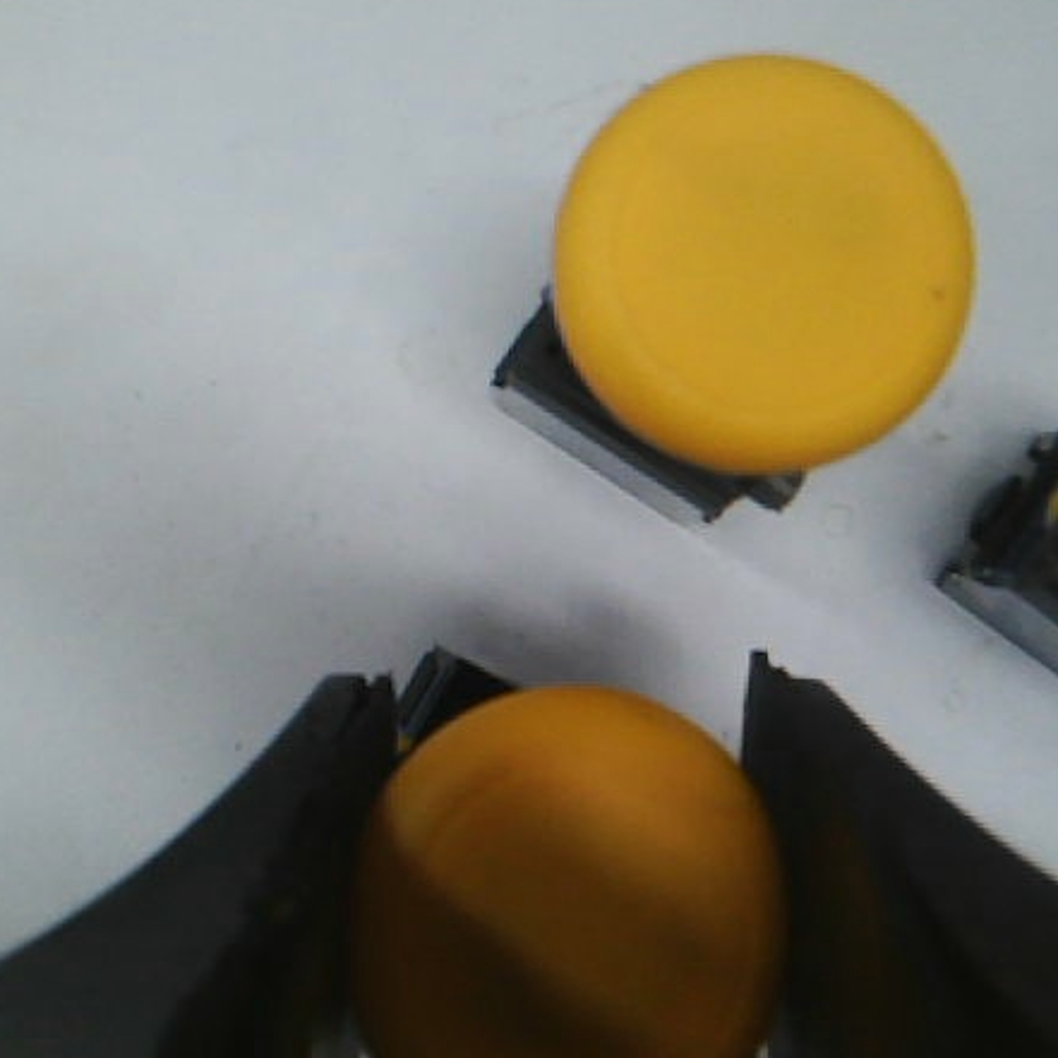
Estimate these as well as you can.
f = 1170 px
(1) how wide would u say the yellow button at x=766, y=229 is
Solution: approximately 3.8 cm
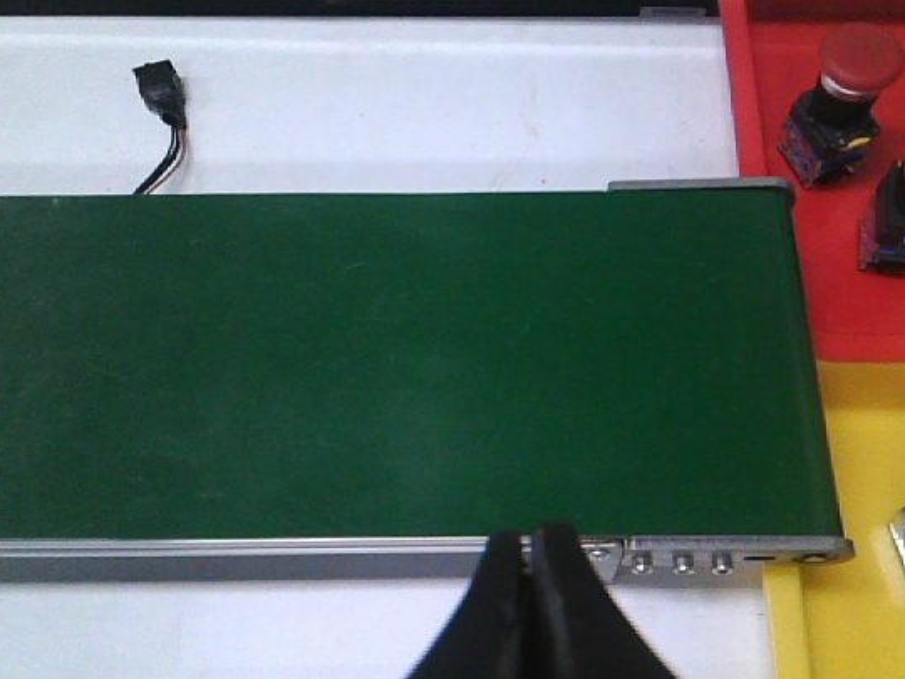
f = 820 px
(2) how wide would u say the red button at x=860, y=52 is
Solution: approximately 3.6 cm
